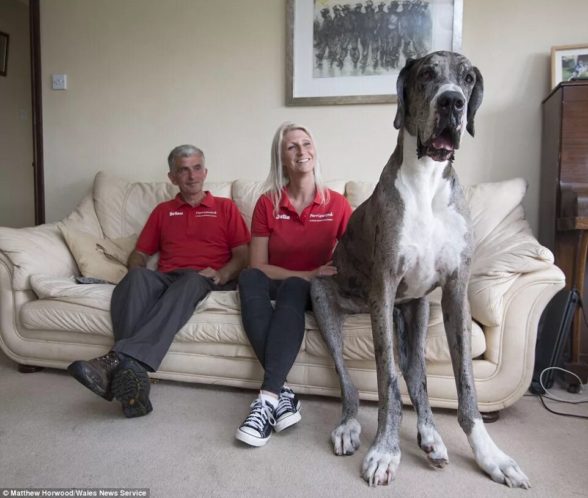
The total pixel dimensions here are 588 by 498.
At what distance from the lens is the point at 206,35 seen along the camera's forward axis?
2939 mm

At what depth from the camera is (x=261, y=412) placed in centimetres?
151

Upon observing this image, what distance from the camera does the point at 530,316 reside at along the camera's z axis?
5.43ft

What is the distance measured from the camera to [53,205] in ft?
10.8

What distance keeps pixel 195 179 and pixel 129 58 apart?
4.33 ft

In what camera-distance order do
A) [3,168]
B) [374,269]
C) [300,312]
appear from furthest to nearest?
[3,168]
[300,312]
[374,269]

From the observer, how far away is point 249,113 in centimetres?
291

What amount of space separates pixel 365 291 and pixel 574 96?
4.75 ft

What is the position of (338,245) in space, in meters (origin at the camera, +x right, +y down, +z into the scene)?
(0.18, -0.01, 1.81)

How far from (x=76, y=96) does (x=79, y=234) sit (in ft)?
4.33

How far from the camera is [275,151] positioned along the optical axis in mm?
2115

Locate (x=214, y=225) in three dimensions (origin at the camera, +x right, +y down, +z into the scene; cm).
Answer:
(-40, -12, 235)

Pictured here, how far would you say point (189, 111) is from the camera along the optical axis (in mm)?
3008

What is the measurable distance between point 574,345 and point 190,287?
1.70 m

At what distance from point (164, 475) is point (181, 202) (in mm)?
1436

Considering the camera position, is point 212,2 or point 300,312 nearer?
point 300,312

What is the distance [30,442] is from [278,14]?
255 centimetres

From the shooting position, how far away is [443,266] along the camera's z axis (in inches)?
55.5

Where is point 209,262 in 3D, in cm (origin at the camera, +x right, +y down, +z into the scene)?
(-42, 7, 232)

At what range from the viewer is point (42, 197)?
331 cm

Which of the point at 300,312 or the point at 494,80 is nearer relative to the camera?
the point at 300,312

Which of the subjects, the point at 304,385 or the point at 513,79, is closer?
the point at 304,385

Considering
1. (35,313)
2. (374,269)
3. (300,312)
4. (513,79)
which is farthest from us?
(513,79)
